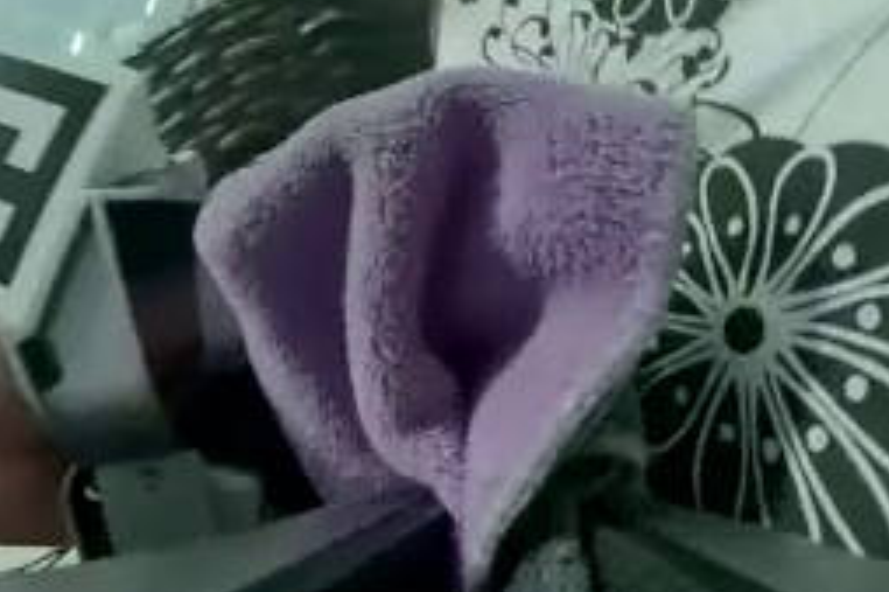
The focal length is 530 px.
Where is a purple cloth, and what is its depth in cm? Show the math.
Pixel: (442, 271)
Edge pixels: (283, 144), (617, 387)
Size in pixels = sqrt((617 - 283)^2 + (387 - 144)^2) = 413 px
True size: about 7.5 cm
Distance from the camera = focal length * true size / size in pixels = 530 * 7.5 / 413 = 9.6 cm
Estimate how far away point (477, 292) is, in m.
0.096
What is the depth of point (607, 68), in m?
0.146
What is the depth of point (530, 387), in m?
0.088
